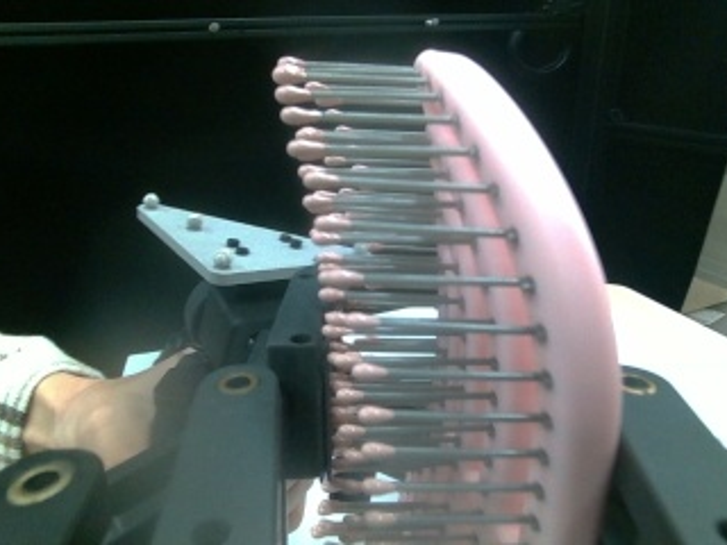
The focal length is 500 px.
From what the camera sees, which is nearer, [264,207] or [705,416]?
[705,416]

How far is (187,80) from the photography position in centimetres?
110.6

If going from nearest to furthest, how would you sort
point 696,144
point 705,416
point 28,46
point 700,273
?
point 705,416 → point 28,46 → point 696,144 → point 700,273

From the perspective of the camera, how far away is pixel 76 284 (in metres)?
1.154

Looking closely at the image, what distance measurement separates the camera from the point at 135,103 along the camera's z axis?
3.560 feet

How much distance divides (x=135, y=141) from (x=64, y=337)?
499mm

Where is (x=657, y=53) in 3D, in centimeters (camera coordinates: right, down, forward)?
(73.3, -54.6, 121.5)

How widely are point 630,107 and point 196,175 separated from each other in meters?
1.142

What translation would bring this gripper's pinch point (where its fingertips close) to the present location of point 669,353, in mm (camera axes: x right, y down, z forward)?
(272, 68, 338)

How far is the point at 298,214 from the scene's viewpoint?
4.271 ft

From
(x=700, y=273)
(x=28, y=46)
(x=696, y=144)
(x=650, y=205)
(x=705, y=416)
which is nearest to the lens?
(x=705, y=416)

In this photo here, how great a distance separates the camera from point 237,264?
0.175 m

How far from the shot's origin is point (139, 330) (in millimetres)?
1240

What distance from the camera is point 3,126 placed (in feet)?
3.333

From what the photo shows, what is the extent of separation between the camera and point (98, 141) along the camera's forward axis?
1.084 metres

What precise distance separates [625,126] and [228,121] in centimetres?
102.8

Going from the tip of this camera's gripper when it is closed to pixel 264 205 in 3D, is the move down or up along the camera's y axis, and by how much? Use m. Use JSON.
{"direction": "up", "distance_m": 0.177}

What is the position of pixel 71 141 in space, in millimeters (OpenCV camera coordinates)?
(-633, -284, 1065)

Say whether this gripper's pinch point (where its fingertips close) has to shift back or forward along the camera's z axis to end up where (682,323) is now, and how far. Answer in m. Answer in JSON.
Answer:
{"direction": "forward", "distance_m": 0.426}

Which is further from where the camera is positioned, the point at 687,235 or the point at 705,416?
the point at 687,235

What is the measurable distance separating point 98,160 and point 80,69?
18.9 cm

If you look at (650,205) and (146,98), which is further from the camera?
(650,205)

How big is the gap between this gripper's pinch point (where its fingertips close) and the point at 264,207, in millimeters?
1190

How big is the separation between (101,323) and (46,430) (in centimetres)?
107.7

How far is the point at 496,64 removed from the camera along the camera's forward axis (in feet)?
4.544

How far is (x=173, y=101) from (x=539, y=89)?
1.023m

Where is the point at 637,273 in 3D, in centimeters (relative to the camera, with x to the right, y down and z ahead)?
(75.6, 0.3, 135.3)
